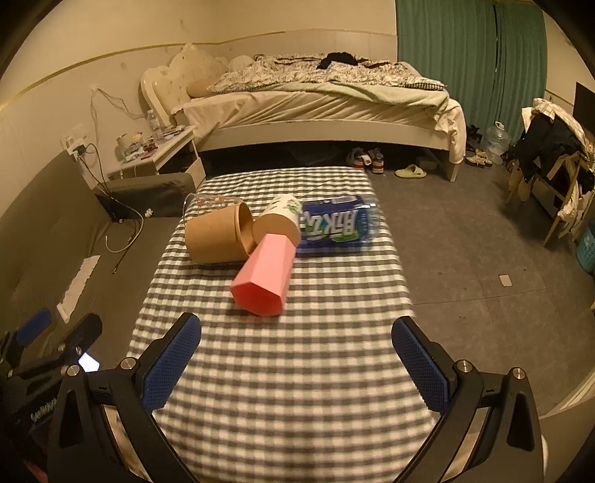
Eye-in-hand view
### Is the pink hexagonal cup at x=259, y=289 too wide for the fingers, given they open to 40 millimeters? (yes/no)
yes

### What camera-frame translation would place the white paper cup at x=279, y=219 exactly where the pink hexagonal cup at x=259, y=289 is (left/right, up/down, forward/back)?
left by 17 millimeters; down by 84 millimeters; back by 66 millimeters

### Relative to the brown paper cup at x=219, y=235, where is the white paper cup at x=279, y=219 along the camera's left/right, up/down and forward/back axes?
right by 78 millimeters; up by 23 millimeters; forward by 20 millimeters

